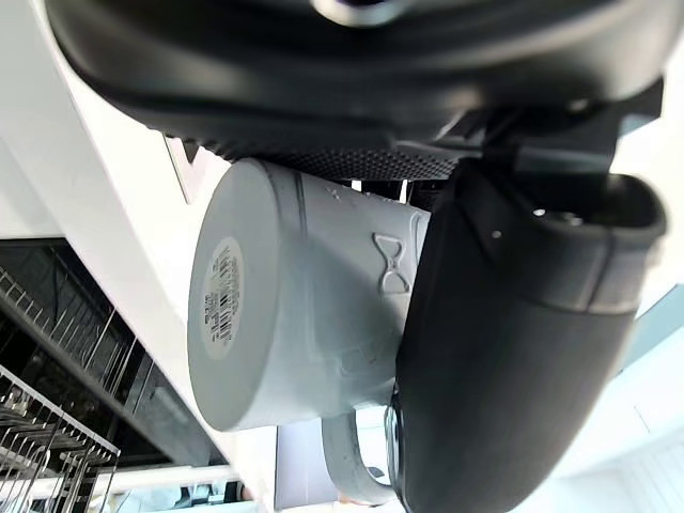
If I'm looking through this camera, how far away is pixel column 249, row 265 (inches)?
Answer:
2.9 in
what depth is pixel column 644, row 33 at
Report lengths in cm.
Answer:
3.9 cm
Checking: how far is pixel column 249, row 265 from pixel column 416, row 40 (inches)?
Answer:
2.1 in
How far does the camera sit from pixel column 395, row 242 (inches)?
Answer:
3.1 in
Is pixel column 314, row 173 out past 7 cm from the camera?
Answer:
Yes
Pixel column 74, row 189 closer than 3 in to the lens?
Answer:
No
